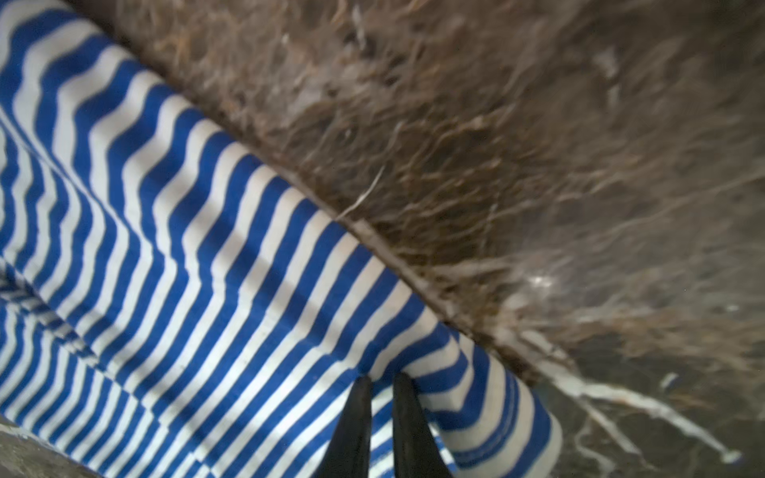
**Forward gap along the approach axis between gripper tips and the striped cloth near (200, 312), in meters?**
The striped cloth near (200, 312): 0.014 metres.

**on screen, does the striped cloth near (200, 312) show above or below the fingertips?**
In the photo, the striped cloth near (200, 312) is above the fingertips.

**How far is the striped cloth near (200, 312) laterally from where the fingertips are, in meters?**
For the striped cloth near (200, 312): 0.068 metres to the left.

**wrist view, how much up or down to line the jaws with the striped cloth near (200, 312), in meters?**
Just 0.020 metres up.

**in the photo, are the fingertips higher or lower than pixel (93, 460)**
The fingertips are higher in the photo.

